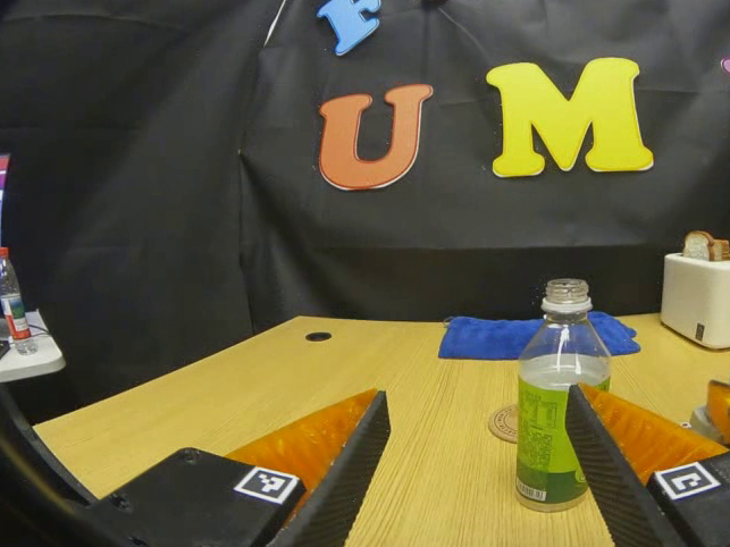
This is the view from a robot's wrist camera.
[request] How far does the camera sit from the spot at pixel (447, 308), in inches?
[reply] 29.1 in.
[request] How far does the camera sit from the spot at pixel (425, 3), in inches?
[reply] 27.9 in.
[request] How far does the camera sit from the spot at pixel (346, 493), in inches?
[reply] 3.6 in.
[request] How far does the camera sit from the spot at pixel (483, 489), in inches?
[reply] 9.2 in.
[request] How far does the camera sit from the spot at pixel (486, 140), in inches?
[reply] 25.5 in.
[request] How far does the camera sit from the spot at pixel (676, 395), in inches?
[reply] 10.8 in.
